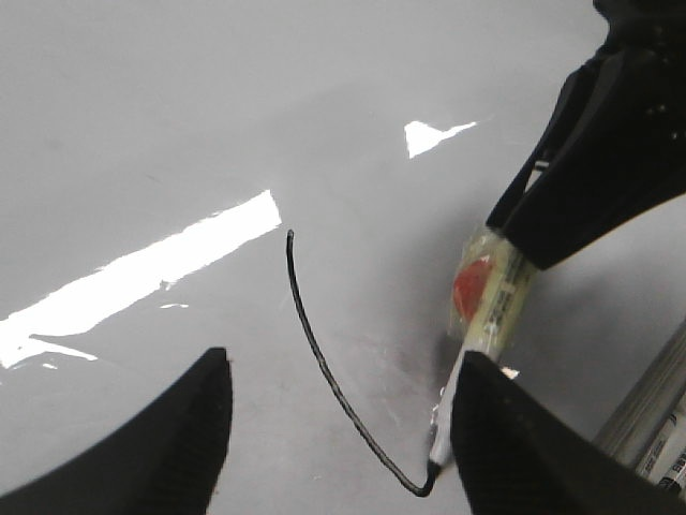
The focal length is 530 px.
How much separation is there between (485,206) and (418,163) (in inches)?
1.84

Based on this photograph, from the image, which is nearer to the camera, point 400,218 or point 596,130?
point 596,130

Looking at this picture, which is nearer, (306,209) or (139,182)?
(139,182)

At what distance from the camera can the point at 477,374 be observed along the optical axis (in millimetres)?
99

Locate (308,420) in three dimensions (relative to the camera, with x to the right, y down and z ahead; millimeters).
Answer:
(-14, 73, 211)

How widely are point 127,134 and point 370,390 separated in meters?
0.160

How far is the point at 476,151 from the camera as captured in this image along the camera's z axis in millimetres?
337

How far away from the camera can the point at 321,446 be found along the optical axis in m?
0.207

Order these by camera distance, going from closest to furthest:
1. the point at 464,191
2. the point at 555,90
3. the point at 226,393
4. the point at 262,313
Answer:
1. the point at 226,393
2. the point at 262,313
3. the point at 464,191
4. the point at 555,90

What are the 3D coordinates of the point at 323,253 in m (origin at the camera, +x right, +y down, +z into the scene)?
(-0.010, 0.009, 0.254)

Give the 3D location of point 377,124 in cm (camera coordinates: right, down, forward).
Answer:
(2.0, -6.6, 31.6)

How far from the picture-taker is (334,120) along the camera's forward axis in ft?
0.996

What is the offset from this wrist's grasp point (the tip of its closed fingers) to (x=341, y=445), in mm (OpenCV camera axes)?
(0, 50, 94)

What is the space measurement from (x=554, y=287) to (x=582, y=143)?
138mm

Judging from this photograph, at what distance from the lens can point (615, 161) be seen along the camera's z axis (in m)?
0.180

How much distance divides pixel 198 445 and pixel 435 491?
6.09 inches

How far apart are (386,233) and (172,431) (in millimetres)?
205

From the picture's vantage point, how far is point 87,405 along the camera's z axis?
18.6cm

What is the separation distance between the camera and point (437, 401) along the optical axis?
23.5cm

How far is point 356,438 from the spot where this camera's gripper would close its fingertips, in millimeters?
109

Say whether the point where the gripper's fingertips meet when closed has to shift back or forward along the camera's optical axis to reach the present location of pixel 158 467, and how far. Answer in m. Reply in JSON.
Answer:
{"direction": "back", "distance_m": 0.046}

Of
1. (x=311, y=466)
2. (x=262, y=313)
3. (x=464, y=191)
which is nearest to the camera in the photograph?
(x=311, y=466)

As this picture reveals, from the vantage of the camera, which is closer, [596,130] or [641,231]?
[596,130]

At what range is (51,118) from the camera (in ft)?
0.776

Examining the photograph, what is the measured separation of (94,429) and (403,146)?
0.214 m

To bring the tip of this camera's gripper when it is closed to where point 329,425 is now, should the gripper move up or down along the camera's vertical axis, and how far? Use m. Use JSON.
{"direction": "down", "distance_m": 0.043}

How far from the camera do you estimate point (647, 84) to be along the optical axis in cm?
17.1
